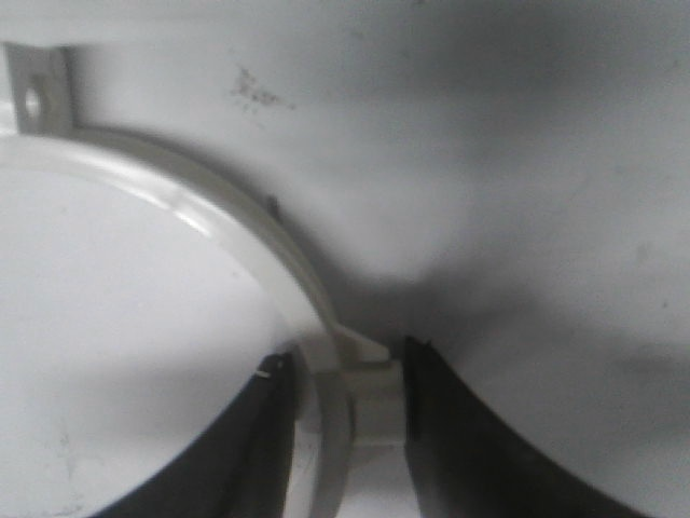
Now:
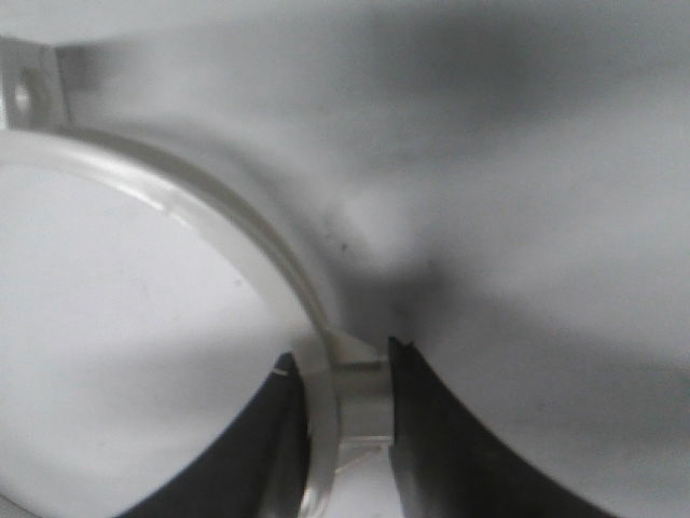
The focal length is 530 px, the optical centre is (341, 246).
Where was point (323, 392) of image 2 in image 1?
moved
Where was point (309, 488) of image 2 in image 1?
moved
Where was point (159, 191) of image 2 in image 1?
moved
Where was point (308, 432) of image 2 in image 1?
on the gripper
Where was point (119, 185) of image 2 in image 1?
moved
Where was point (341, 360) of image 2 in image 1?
moved
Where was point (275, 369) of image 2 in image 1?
on the gripper
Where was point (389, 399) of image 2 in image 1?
moved
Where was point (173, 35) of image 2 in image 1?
out of view
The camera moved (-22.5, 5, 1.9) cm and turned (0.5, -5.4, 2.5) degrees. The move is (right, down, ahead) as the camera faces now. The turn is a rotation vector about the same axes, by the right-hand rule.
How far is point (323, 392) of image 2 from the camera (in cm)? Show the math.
In image 1: it moved, so can't triangulate
Depth by eye ~ 10.5 cm
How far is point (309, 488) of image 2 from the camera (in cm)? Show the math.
In image 1: it moved, so can't triangulate
Depth by eye ~ 10.5 cm
